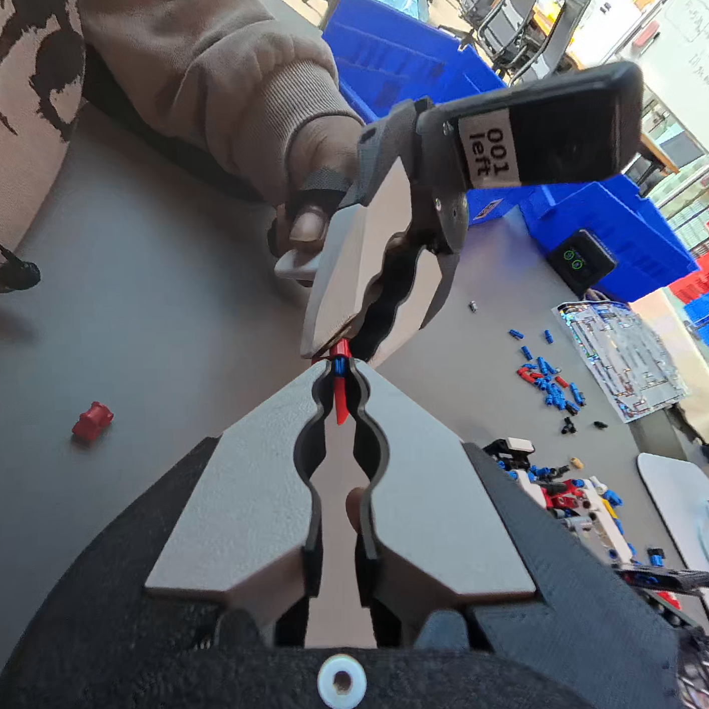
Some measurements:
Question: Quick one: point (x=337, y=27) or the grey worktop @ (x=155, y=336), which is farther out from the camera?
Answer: point (x=337, y=27)

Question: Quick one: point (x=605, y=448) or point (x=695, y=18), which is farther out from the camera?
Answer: point (x=695, y=18)

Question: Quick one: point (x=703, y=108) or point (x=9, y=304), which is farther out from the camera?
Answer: point (x=703, y=108)

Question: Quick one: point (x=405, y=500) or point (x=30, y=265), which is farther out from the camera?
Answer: point (x=30, y=265)

